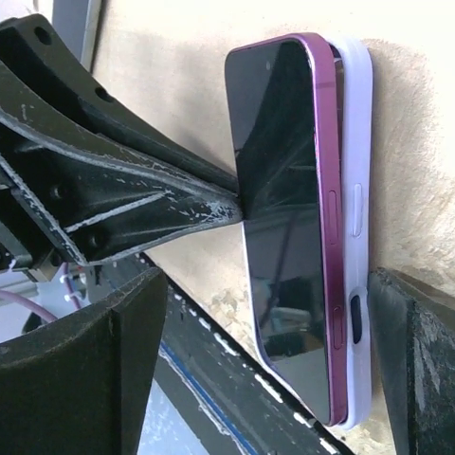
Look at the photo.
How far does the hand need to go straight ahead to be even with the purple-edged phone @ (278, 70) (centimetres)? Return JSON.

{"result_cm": 4.1}

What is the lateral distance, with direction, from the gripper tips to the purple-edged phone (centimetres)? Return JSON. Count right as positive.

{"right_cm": 0.4}

